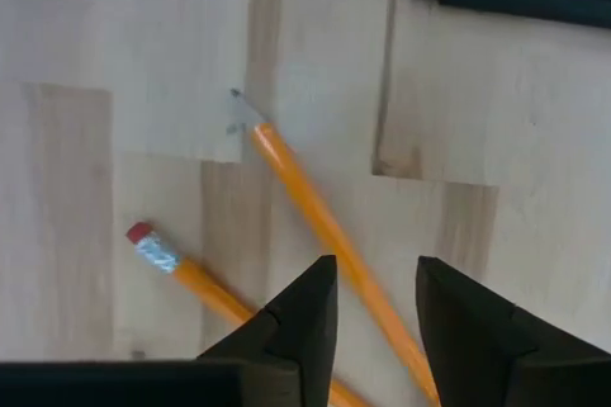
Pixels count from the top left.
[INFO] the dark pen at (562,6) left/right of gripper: Right.
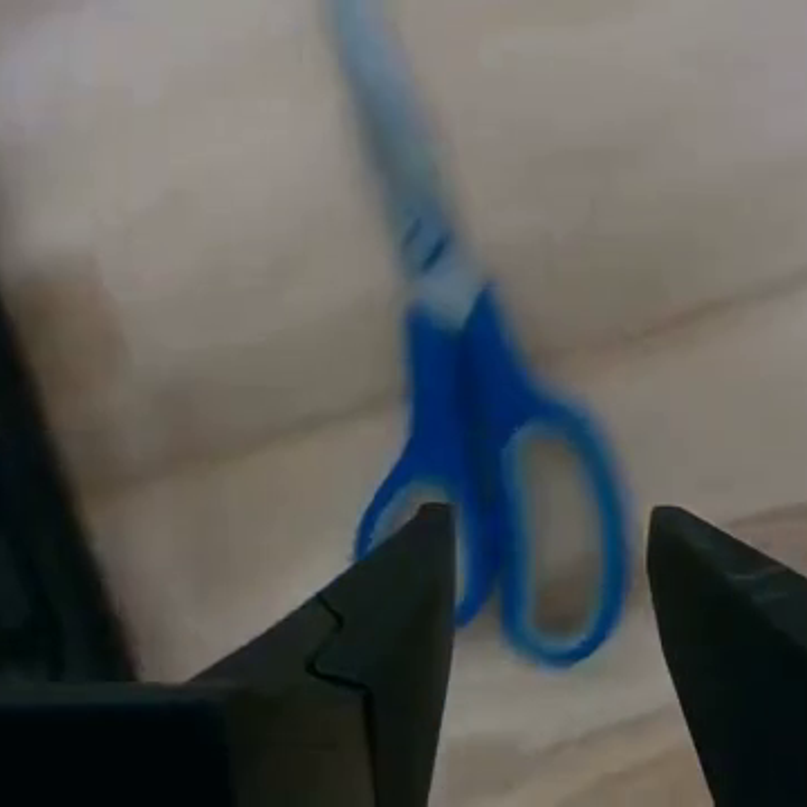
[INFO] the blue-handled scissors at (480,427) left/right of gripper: Left.
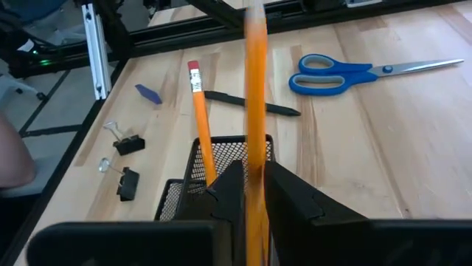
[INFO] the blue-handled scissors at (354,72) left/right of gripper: Right.
